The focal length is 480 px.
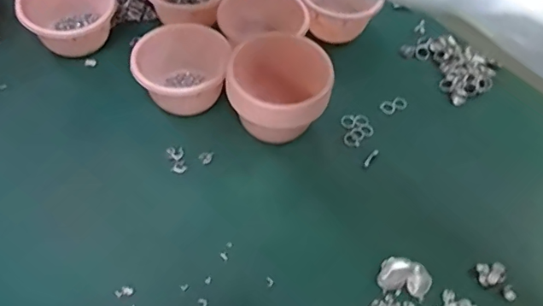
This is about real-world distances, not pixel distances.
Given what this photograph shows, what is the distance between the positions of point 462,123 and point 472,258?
24.0cm

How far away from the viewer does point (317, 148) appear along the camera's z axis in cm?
76.2

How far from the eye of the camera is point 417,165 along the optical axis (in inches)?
29.62

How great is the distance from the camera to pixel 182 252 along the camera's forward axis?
64.8 cm

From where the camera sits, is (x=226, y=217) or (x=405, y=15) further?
(x=405, y=15)

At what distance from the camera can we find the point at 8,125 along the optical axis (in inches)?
29.48

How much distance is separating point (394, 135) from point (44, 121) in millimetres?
552

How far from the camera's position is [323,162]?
74.8 cm

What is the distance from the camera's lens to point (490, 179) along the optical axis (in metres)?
0.745

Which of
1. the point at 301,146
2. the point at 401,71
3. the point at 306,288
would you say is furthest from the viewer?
the point at 401,71

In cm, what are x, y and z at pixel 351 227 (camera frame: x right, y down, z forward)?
(11.3, 10.6, 68.7)

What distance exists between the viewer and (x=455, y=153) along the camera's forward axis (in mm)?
769

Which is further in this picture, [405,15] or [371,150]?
[405,15]

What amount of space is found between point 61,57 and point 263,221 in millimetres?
464

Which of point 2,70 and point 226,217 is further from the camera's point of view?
point 2,70

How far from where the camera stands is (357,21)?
84.2cm

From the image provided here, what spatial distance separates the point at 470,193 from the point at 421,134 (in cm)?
12.1

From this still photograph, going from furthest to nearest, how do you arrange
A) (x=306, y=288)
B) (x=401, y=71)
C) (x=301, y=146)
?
(x=401, y=71) > (x=301, y=146) > (x=306, y=288)

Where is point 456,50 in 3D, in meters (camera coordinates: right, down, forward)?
(0.336, -0.187, 0.880)

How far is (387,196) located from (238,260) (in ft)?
0.787

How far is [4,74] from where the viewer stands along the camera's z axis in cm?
79.7

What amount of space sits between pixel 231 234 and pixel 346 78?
0.346m

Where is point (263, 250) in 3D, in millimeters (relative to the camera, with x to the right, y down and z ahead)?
(-11, 133, 658)
